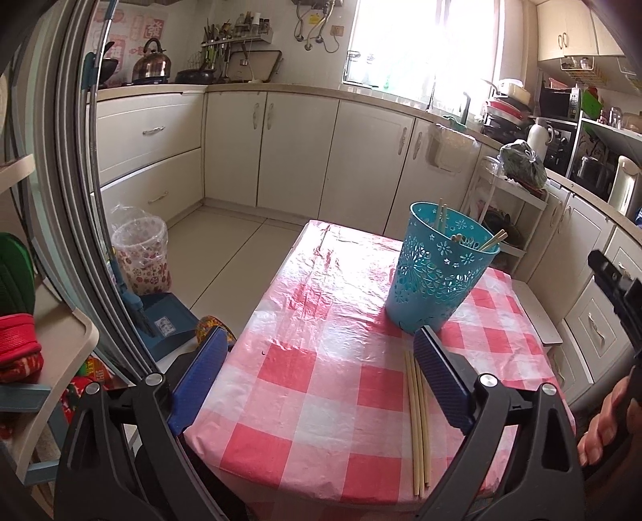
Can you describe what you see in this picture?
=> Two black grippers reach over a checked tablecloth holding a perforated container and some thin sticks, in a kitchen with white cabinets.
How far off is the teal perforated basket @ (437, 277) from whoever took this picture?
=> Roughly 26.1 centimetres.
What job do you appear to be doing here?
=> Putting chopsticks into a basket
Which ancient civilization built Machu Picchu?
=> The Inca built Machu Picchu.
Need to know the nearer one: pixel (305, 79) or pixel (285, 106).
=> That would be pixel (285, 106).
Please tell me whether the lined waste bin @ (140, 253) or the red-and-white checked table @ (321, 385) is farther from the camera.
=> The lined waste bin is deeper.
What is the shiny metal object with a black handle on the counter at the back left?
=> It is a kettle.
